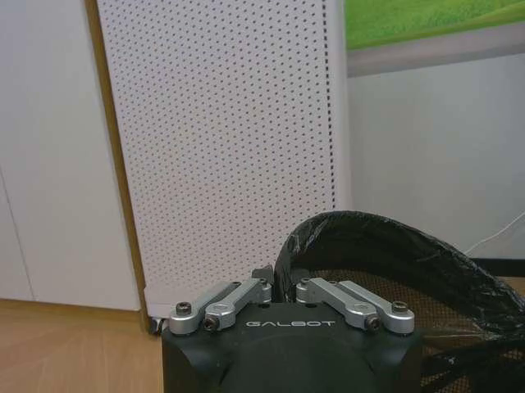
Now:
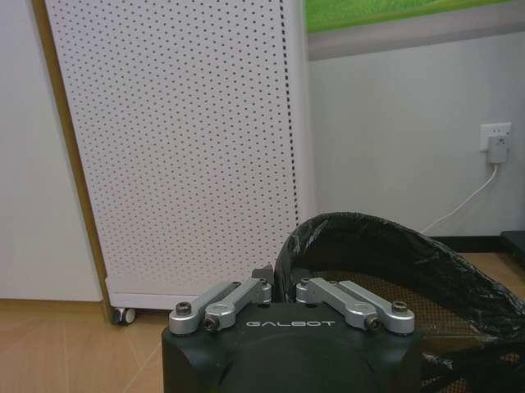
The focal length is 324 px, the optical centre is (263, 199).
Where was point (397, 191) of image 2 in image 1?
[437, 210]
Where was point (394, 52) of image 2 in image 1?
[435, 68]
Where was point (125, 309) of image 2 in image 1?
[162, 319]
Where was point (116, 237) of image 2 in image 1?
[156, 249]
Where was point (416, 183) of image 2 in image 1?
[457, 202]
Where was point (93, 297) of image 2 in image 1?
[132, 306]
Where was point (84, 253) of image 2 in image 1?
[125, 263]
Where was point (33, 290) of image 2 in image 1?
[76, 296]
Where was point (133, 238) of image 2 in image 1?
[172, 251]
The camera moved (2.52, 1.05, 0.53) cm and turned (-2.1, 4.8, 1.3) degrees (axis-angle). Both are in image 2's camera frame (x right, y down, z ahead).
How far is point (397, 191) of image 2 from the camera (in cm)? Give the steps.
Same point in image 1: (437, 210)
Lens distortion: small
With the camera's turn undone = (437, 210) rotated by (2.1, -4.8, -1.3) degrees = (403, 194)
Shift in x = 403 − 397 = 6 px, too small to triangulate
Depth by eye ≈ 109.7 cm
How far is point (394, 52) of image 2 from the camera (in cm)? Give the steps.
Same point in image 1: (435, 68)
Lens distortion: small
With the camera's turn undone = (435, 68) rotated by (2.1, -4.8, -1.3) degrees = (401, 56)
Shift in x = 401 − 394 = 7 px, too small to triangulate
Depth by eye ≈ 99.0 cm
